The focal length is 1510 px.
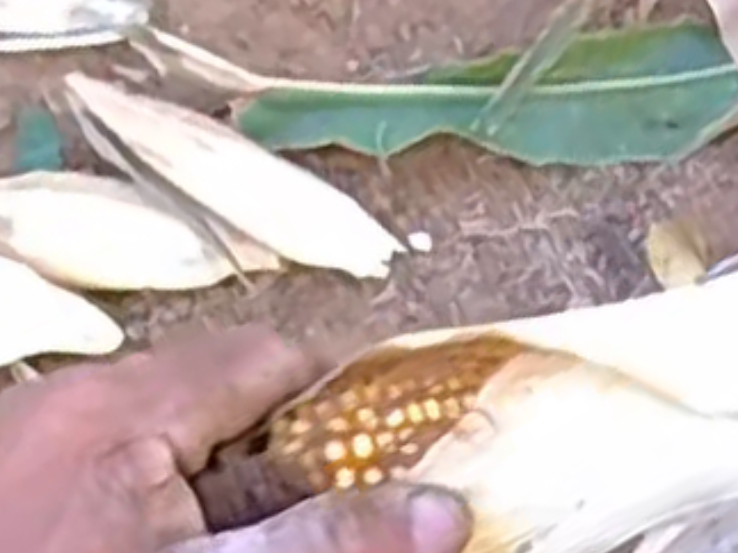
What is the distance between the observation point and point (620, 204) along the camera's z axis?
92.0cm

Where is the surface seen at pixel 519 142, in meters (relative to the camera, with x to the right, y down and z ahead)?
(0.093, -0.083, 0.931)

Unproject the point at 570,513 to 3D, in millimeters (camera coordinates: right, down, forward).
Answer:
(46, 54, 346)

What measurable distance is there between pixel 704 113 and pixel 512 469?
2.029 ft

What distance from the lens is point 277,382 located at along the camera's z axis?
13.47 inches

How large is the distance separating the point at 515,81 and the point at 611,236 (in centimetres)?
11.3

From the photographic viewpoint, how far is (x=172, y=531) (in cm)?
31.6

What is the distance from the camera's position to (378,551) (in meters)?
0.310

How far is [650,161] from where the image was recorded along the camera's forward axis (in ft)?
3.049

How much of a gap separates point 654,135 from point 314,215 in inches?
8.49

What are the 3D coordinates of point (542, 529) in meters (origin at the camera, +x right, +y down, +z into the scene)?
(0.039, 0.057, 0.343)

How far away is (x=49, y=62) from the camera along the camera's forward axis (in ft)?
3.292

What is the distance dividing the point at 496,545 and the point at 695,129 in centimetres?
62.6

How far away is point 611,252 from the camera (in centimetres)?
91.2

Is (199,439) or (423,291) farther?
(423,291)

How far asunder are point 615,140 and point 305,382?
2.020 ft

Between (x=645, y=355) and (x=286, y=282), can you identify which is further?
(x=286, y=282)

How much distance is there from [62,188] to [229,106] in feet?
0.369

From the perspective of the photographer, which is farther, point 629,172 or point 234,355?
point 629,172

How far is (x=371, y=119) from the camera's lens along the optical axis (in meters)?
0.936

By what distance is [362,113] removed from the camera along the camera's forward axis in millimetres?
935
